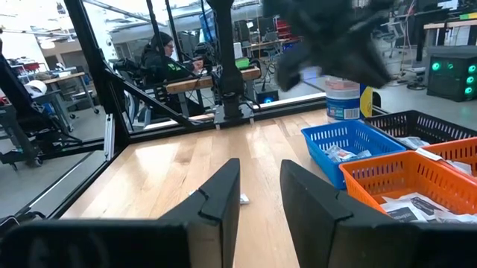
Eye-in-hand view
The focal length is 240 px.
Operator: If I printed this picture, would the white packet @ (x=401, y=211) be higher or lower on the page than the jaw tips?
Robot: Lower.
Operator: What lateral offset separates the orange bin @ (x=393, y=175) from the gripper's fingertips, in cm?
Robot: 22.3 centimetres to the right.
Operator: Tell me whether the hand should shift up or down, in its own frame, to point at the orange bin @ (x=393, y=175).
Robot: Down.
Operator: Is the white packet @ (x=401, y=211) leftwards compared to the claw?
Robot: No.
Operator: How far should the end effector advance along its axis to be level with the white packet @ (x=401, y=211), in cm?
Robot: 15.9 centimetres.
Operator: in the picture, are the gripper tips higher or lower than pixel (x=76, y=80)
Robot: Lower.
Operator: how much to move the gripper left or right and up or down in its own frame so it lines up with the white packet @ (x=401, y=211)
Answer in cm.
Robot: 19.9 centimetres to the right and 14.4 centimetres down.
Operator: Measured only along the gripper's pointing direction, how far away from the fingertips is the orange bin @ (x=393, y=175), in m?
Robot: 0.223 metres.
